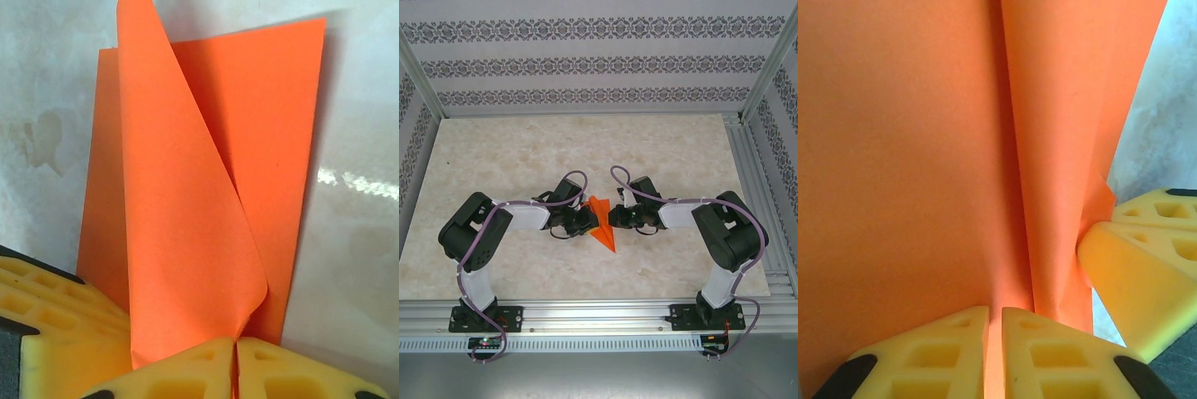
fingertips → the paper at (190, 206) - 41 millimeters
